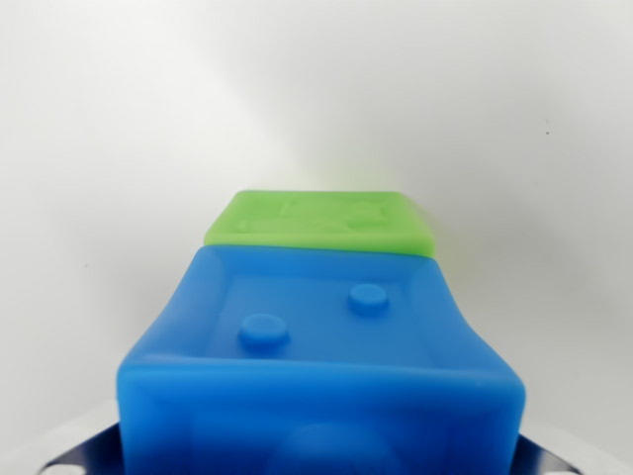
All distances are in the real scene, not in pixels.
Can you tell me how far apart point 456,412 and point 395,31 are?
0.122 metres

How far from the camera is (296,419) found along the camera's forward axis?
0.070 meters

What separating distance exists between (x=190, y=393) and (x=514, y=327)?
5.68 inches

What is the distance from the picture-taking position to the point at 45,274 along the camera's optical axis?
17.7 centimetres

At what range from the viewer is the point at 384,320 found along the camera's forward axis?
0.086 m

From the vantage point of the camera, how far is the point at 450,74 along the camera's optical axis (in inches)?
6.23

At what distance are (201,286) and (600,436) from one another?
0.180 metres

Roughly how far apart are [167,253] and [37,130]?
0.187ft

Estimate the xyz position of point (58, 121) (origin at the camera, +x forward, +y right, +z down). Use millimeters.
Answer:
(163, -86, -38)

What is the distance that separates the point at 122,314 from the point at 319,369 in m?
0.134

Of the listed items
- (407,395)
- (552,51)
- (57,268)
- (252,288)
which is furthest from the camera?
(57,268)

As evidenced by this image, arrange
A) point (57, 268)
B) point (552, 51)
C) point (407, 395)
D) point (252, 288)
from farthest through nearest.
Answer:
point (57, 268)
point (552, 51)
point (252, 288)
point (407, 395)

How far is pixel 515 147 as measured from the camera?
0.165m

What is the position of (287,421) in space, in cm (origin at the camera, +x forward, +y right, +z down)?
(7.0, -0.5, 2.5)

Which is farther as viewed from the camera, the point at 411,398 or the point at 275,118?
the point at 275,118

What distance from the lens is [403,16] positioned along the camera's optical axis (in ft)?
0.503

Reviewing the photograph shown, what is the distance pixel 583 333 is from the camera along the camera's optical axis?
184 millimetres

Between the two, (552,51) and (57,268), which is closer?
(552,51)

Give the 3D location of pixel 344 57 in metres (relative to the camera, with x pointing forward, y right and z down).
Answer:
(0.157, 0.006, -0.057)

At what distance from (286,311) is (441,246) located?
0.100 m

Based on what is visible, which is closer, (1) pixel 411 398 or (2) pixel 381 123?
(1) pixel 411 398

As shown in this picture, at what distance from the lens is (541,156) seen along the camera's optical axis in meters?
0.165

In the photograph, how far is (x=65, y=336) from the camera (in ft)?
0.603
